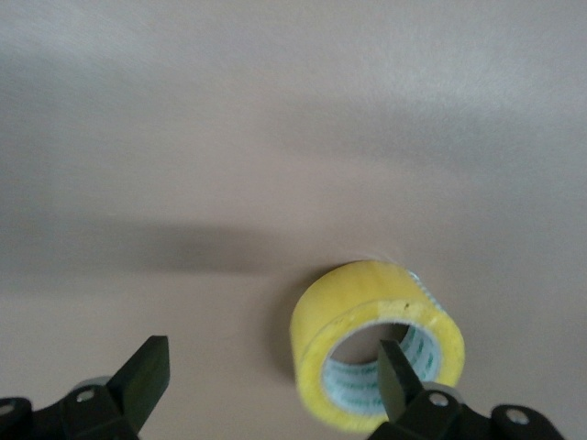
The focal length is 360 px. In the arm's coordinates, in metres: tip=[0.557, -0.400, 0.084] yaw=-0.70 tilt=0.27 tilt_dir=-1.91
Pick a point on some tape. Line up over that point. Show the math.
Tape: at (361, 295)
Spot straight below the gripper: (268, 275)
Offset right in the picture ≈ 0.052 m
Offset up in the picture ≈ 0.007 m, ignoring height (the point only appears below the landing spot because of the viewpoint)
Picture right, in the arm's axes = (cos(yaw), sin(yaw)) = (cos(-0.70), sin(-0.70)) = (0.765, -0.644)
Picture up, in the arm's axes = (-sin(yaw), cos(yaw)) = (0.644, 0.765)
Move = offset right × picture right + offset up × picture up = 0.052 × (0.765, -0.644) + 0.007 × (0.644, 0.765) = (0.044, -0.028) m
Goal = tip + move = (0.557, -0.400) + (0.044, -0.028) = (0.601, -0.428) m
Distance to move = √(0.044² + (-0.028)²) = 0.052 m
Lined up to begin with (within 0.02 m)? 0.052 ≥ 0.02, so no
